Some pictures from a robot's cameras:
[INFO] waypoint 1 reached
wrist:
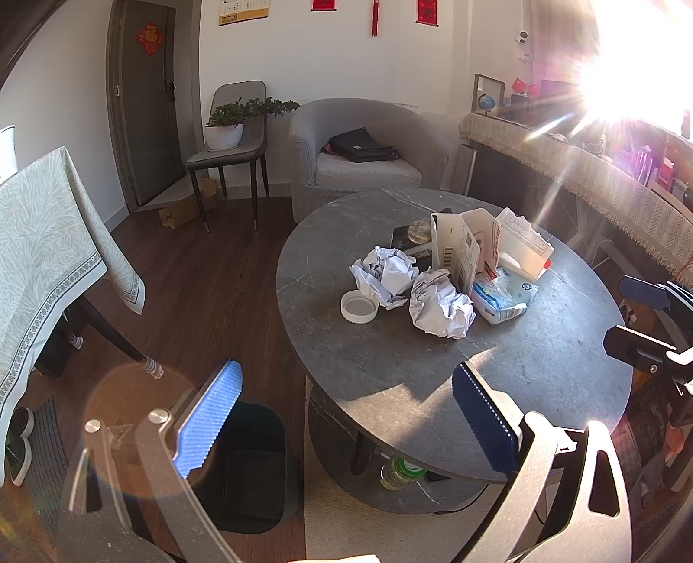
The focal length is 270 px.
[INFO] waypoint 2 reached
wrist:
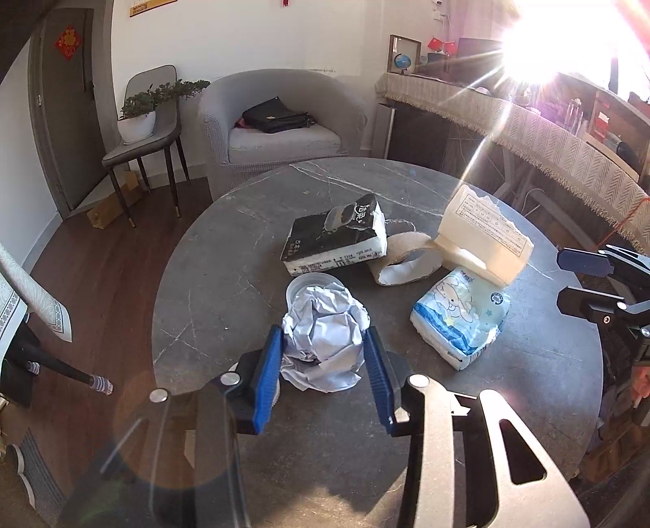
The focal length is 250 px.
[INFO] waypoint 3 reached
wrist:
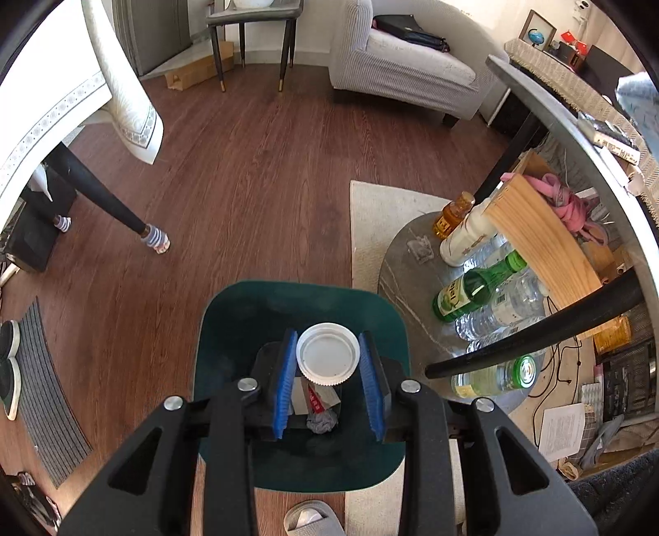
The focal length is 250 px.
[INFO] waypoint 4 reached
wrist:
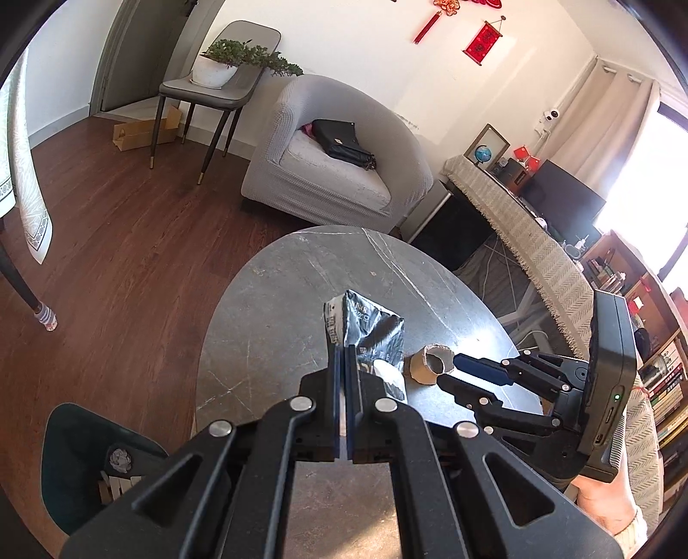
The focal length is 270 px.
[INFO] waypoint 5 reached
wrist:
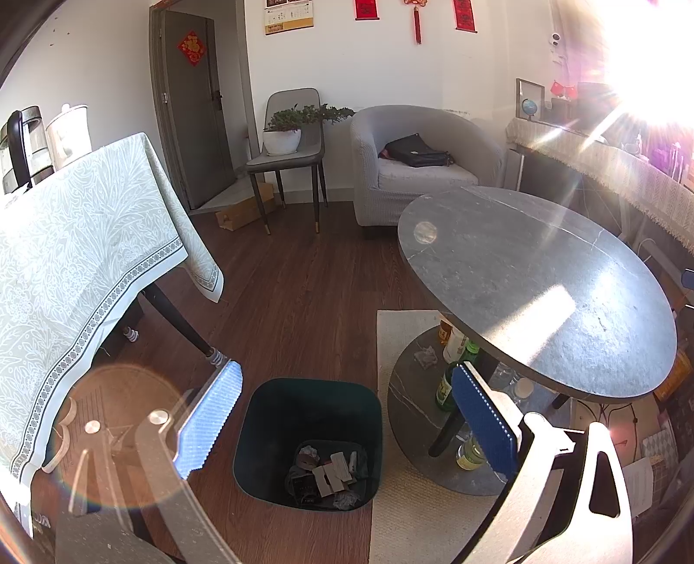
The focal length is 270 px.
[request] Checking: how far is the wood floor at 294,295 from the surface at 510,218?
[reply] 85.0 cm
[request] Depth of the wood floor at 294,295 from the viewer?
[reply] 105.2 cm
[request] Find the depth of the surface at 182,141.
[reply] 173.1 cm
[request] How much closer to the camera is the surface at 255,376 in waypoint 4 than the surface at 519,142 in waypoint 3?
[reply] 14.2 cm
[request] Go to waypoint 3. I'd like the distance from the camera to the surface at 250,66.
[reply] 111.6 cm
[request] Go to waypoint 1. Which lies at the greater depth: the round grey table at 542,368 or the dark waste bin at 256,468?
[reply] The dark waste bin
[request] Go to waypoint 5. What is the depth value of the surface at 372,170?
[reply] 107.7 cm
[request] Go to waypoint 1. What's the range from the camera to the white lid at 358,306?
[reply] 22.6 cm
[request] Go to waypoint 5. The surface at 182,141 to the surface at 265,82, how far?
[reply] 96.5 cm
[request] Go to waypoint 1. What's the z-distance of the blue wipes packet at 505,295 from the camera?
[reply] 22.6 cm
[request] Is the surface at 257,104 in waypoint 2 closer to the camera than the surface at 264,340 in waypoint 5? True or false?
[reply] False
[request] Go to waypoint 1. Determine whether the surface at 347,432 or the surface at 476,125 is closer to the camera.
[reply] The surface at 347,432
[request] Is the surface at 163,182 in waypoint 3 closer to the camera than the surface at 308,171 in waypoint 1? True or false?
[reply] True
